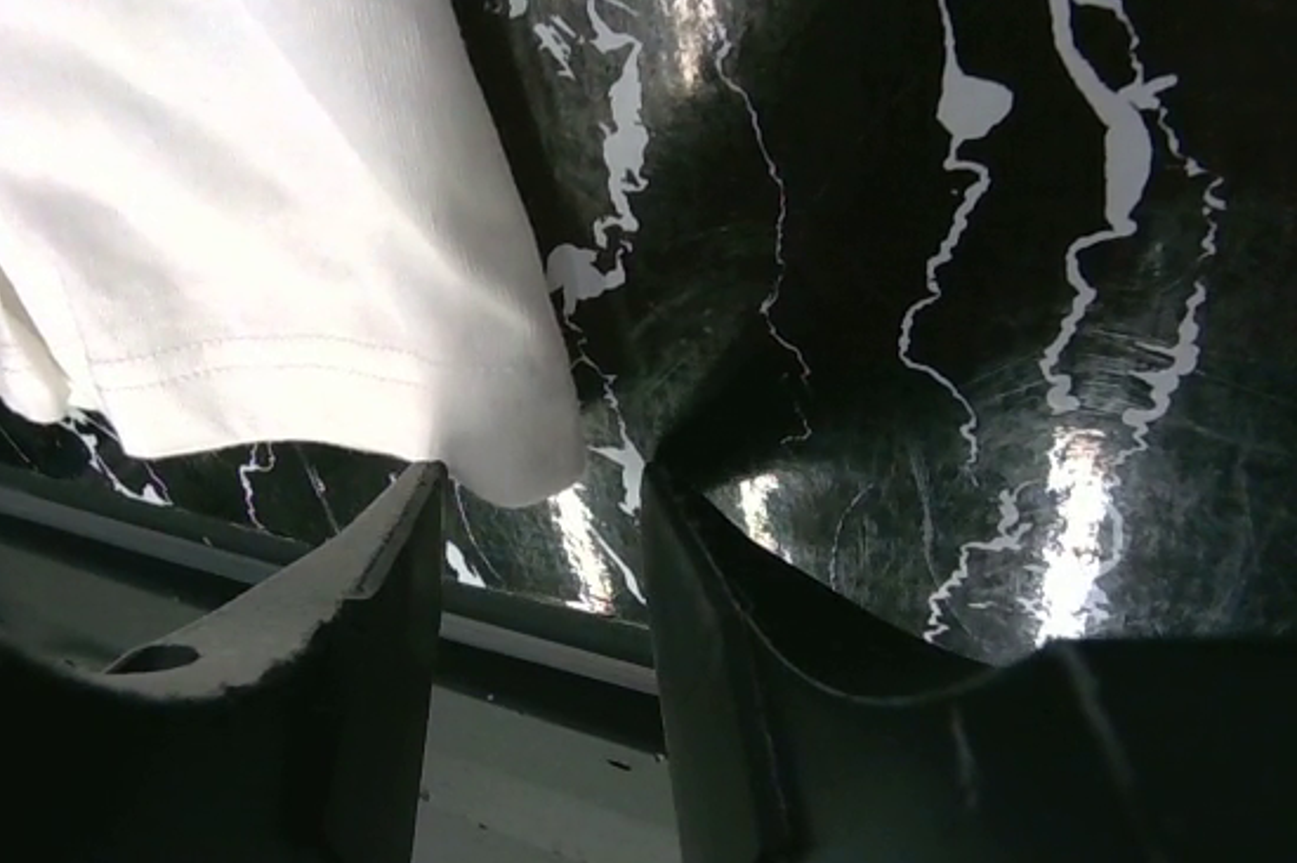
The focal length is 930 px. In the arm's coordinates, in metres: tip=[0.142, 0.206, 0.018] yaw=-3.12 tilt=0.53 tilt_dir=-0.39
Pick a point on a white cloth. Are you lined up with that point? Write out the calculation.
White cloth: at (147, 149)
Where the gripper would land: (541, 486)
Gap right in the picture ≈ -0.069 m
Gap up in the picture ≈ 0.046 m
Picture right, in the arm's axes = (cos(yaw), sin(yaw)) = (cos(-3.12), sin(-3.12)) = (-1.000, -0.022)
Picture up, in the arm's axes = (-sin(yaw), cos(yaw)) = (0.022, -1.000)
Move = gap right · picture right + gap up · picture up = -0.069 · (-1.000, -0.022) + 0.046 · (0.022, -1.000) = (0.070, -0.044) m
New position = tip + move = (0.142, 0.206) + (0.070, -0.044) = (0.212, 0.162) m
Length of the move = √(0.070² + (-0.044)²) = 0.083 m
Lined up (within 0.02 m)? 0.083 ≥ 0.02, so no
